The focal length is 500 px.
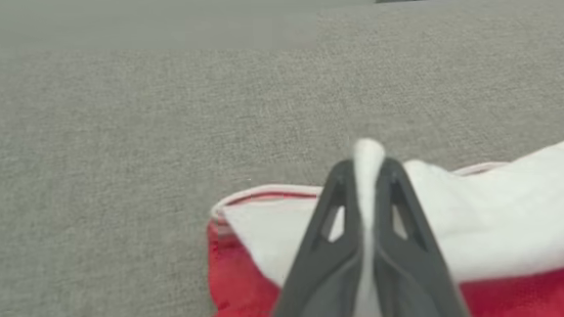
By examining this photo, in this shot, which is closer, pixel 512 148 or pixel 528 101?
pixel 512 148

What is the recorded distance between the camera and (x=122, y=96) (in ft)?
0.892

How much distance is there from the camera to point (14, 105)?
0.274 meters

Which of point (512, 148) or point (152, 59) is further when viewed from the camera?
point (152, 59)

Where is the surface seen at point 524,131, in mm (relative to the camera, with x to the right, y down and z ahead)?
(118, -13, 226)

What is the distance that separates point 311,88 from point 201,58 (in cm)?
7.2

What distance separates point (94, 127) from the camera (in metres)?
0.254

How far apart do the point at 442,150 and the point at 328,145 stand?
2.07 inches

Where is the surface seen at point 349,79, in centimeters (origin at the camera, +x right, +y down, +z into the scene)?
(3.7, -4.3, 26.9)

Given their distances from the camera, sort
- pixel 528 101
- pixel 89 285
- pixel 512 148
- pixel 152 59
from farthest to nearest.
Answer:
pixel 152 59 > pixel 528 101 > pixel 512 148 > pixel 89 285

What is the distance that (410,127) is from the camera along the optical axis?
0.233 metres

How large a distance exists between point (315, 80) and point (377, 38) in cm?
6.1

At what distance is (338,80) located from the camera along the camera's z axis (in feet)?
0.884

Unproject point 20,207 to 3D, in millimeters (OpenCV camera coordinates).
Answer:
(-101, 19, 218)

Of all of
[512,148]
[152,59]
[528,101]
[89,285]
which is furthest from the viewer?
[152,59]

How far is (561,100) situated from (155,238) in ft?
0.678

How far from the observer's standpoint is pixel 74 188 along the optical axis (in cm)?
22.3

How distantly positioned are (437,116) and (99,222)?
15.5cm

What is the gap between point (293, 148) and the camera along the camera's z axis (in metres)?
0.229

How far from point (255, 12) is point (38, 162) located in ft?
1.415

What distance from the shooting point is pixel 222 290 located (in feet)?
0.568

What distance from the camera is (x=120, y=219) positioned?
209 millimetres
